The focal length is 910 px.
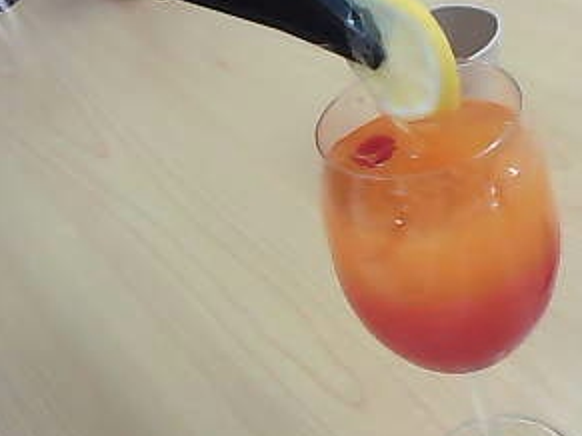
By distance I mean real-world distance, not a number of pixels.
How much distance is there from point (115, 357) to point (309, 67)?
303 mm

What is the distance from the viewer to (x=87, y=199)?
0.670 metres

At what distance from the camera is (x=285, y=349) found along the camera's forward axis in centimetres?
49.8

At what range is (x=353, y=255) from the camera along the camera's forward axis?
0.923ft

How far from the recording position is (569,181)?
21.18 inches

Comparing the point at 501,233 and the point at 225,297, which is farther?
the point at 225,297

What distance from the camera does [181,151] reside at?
27.03 inches

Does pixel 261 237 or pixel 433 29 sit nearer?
pixel 433 29

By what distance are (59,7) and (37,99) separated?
0.186 meters

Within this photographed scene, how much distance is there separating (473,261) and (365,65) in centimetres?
8.1

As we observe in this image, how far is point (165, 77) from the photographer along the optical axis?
30.90 inches

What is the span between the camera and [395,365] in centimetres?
46.5

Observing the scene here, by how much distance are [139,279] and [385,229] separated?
0.340 m

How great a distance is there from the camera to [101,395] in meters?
0.514

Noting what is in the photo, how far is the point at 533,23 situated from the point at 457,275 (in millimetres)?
479

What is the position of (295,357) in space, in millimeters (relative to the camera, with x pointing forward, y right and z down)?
(492, 2, 75)

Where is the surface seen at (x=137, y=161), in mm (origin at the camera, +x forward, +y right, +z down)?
(691, -111, -42)

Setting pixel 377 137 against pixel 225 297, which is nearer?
pixel 377 137

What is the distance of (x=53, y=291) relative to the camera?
0.597 meters

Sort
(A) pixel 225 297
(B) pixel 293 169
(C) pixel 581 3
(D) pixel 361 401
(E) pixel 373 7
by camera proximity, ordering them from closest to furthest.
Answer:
1. (E) pixel 373 7
2. (D) pixel 361 401
3. (A) pixel 225 297
4. (B) pixel 293 169
5. (C) pixel 581 3

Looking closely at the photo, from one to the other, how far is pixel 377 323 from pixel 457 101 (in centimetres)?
7.6

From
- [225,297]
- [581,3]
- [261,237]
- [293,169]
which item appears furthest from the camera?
[581,3]

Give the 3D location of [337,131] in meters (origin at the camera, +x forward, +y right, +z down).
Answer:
(0.293, 0.015, -0.028)
